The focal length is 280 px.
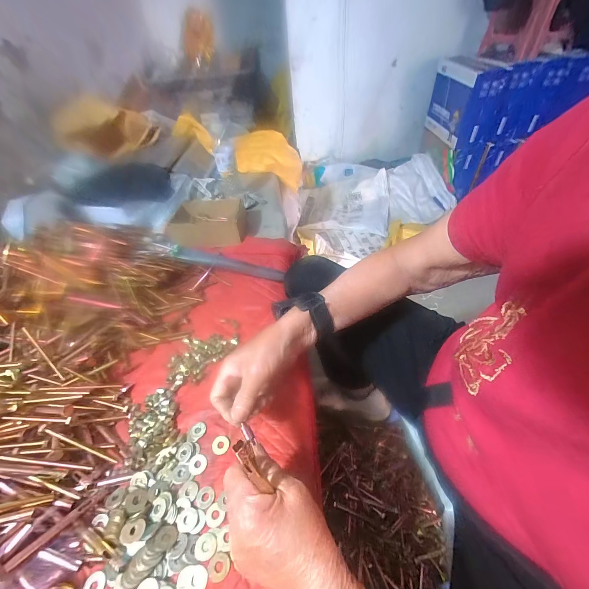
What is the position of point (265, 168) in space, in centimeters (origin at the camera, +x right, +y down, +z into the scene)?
(-11.3, -49.3, 107.8)

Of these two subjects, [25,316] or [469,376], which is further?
[25,316]

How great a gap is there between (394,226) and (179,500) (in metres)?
1.348

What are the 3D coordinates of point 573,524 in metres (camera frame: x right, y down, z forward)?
(0.192, 0.159, 0.191)

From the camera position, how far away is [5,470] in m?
0.314

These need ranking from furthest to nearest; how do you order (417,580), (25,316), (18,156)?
(18,156) → (417,580) → (25,316)

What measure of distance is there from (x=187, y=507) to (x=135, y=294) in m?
0.390

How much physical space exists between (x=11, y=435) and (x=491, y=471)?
0.546m

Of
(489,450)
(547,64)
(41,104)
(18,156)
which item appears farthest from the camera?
(547,64)

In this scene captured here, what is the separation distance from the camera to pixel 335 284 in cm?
37.3

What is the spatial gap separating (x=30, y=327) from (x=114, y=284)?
143 mm

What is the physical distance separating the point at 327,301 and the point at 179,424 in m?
0.268

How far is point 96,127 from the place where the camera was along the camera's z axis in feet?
3.675

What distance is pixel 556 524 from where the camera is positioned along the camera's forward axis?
20.4 centimetres

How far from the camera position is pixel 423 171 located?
1.591 m

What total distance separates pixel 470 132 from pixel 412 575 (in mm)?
1914

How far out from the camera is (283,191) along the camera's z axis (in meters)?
1.189

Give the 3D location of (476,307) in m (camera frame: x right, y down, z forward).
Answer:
(0.566, 0.042, 0.863)

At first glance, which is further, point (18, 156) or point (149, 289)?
point (18, 156)

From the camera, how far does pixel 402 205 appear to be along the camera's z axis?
1.531m

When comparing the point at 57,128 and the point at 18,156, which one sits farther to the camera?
the point at 57,128

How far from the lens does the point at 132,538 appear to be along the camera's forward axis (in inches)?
11.43

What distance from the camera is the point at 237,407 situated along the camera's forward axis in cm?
30.4
